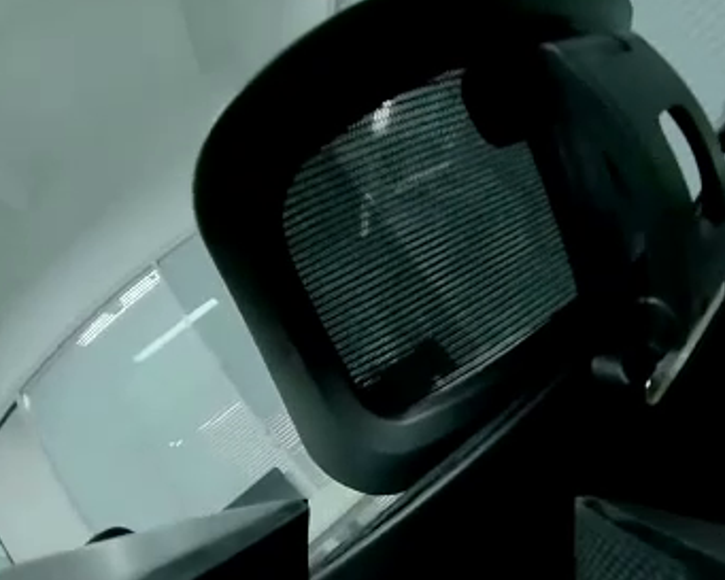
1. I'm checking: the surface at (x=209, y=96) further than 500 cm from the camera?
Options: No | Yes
No
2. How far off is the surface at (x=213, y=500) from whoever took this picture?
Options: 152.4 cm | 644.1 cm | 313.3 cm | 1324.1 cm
152.4 cm
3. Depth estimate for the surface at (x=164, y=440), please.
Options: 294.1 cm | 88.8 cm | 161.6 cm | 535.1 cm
161.6 cm
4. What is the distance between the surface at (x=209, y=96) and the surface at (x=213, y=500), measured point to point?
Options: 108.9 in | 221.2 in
108.9 in
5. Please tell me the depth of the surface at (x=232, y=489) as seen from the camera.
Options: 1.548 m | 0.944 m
1.548 m
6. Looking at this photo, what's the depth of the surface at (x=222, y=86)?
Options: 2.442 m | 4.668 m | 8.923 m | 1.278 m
2.442 m
